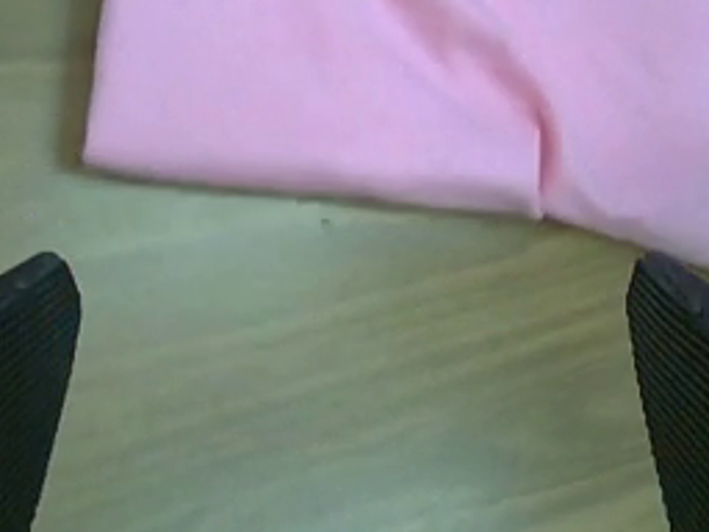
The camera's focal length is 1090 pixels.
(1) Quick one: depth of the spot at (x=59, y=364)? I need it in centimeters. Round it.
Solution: around 15 cm
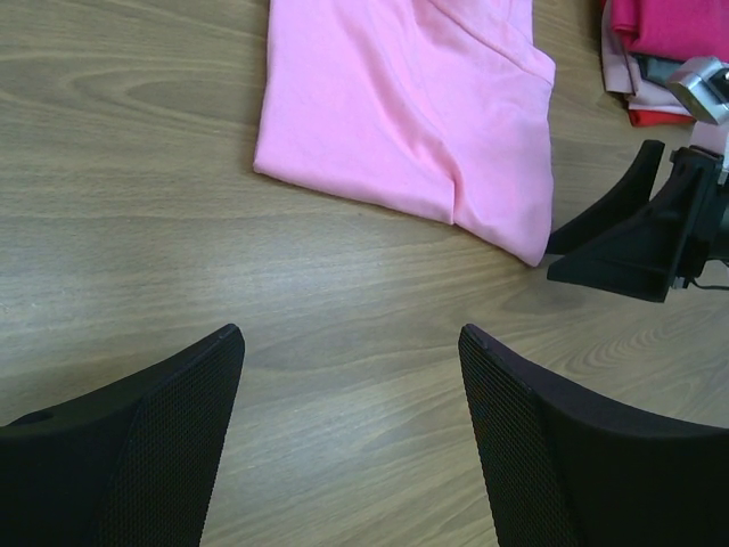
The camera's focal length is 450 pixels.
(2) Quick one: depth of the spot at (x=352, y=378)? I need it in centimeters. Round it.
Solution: around 28 cm
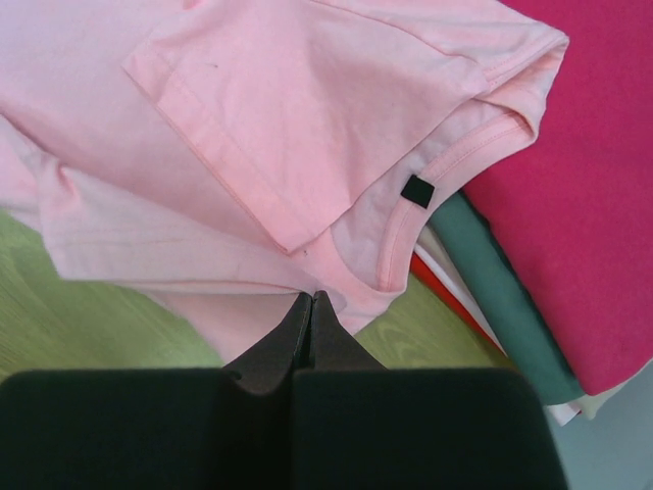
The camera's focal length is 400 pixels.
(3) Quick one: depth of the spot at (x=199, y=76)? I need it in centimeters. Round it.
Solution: around 26 cm
